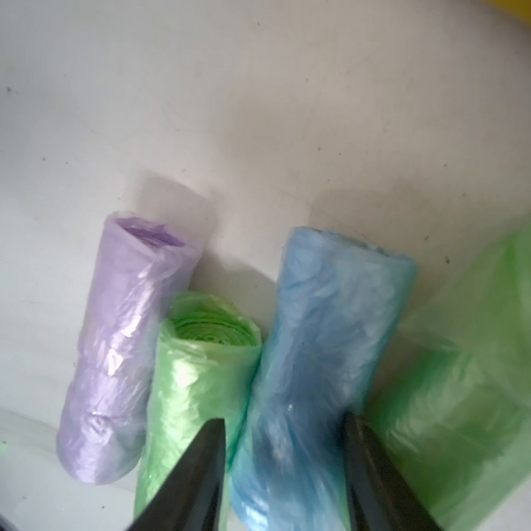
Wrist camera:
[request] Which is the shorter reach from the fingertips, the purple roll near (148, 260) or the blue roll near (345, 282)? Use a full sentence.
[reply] Given the purple roll near (148, 260) and the blue roll near (345, 282), the closer one to the gripper is the blue roll.
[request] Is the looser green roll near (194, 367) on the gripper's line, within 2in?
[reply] yes
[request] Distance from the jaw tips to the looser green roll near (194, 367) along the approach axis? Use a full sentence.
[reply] Moving straight along its axis, the tool tip reaches the level of the looser green roll near (194, 367) after 0.5in.
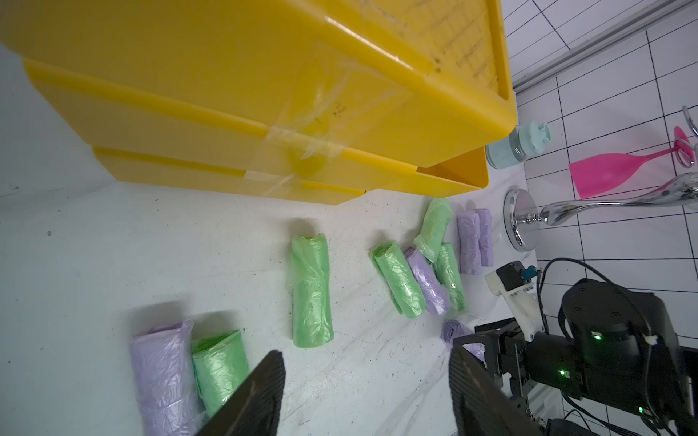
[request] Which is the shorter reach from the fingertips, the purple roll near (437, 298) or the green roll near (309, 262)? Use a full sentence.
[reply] Given the purple roll near (437, 298) and the green roll near (309, 262), the closer one to the gripper is the green roll.
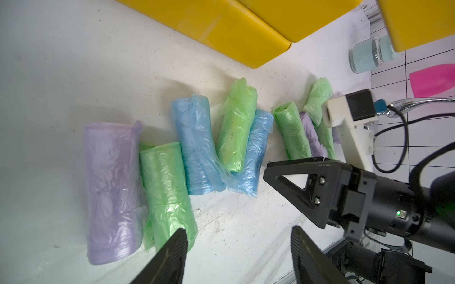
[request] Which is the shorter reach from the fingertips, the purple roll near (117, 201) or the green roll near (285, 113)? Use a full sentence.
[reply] Given the purple roll near (117, 201) and the green roll near (285, 113), the closer one to the gripper is the purple roll.
